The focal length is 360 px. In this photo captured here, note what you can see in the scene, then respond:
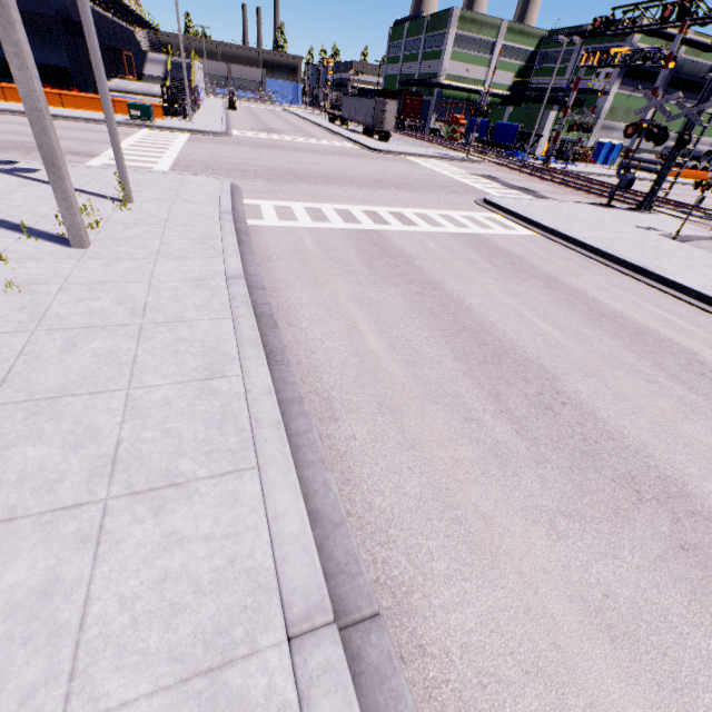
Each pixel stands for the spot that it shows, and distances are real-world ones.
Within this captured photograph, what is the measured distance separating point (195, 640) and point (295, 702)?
75cm

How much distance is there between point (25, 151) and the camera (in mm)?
14273

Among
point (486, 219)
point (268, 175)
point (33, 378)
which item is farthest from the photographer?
point (268, 175)

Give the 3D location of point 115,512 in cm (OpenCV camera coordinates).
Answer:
(-199, 129, 294)

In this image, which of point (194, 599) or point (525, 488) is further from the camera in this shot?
point (525, 488)

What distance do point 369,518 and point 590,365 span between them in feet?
16.6

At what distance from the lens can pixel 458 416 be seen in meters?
4.76

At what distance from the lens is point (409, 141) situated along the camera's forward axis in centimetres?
4222

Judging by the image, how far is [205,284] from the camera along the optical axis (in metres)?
6.38

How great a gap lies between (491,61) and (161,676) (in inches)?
2859

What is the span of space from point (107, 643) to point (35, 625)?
0.49 meters

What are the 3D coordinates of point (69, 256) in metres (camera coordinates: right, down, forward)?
(-5.32, -1.85, 6.62)

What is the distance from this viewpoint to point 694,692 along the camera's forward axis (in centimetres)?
264

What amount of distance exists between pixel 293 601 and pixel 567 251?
43.2ft

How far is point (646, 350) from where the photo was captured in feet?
22.7

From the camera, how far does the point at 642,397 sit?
5629mm

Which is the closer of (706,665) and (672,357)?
(706,665)

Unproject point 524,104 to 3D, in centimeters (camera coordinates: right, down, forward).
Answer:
(2774, -4147, 5859)

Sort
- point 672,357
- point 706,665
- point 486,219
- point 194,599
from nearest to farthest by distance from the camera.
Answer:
point 194,599
point 706,665
point 672,357
point 486,219

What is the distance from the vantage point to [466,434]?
4512mm

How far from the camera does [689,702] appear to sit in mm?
2592

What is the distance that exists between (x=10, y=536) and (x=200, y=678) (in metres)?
1.84

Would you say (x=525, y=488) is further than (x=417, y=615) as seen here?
Yes
